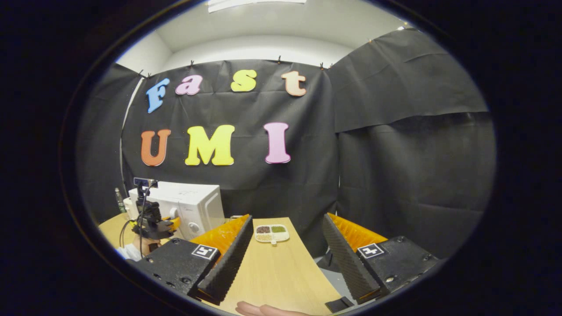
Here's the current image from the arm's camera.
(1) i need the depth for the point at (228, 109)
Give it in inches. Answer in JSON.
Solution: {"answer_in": 34.2}
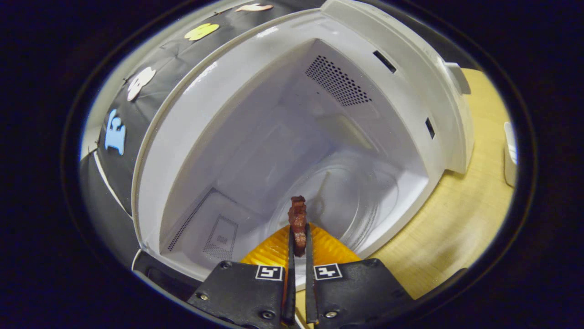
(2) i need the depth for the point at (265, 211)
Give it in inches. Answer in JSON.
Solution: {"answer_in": 14.1}
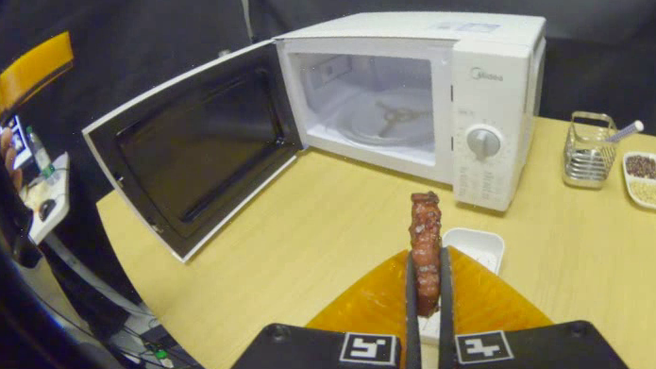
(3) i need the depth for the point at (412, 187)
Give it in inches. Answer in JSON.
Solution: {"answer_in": 18.7}
